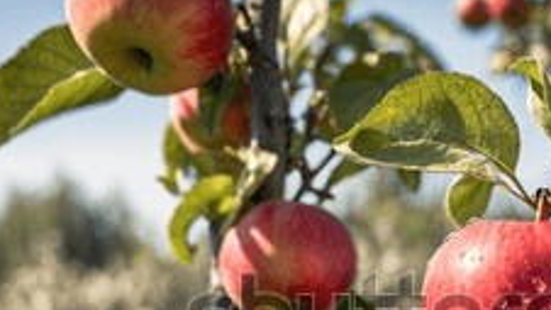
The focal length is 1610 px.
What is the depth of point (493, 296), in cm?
53.5
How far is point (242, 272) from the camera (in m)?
0.716
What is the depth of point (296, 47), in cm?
81.7
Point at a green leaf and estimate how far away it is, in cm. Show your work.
Location: (437, 130)
Edge pixels: (337, 137), (518, 133)
Size in pixels = sqrt((518 - 337)**2 + (137 - 133)**2) = 181 px
Actual size ~ 6.3 cm
Distance from the camera = focal length * actual size / size in pixels = 1610 * 6.3 / 181 = 56.0 cm
